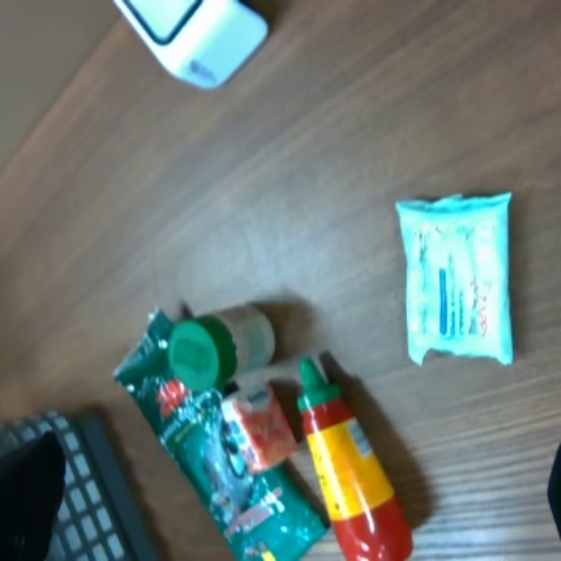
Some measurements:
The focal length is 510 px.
If the wrist rolled 180 degrees so the camera is upside down, would the packet @ (x=455, y=228) show up to the left or right of the ribbed green nozzle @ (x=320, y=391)? Format: JSON
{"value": "left"}

Which of the two gets the larger horizontal pixel coordinate, the packet @ (x=455, y=228) or the ribbed green nozzle? Format: JSON
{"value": "the packet"}

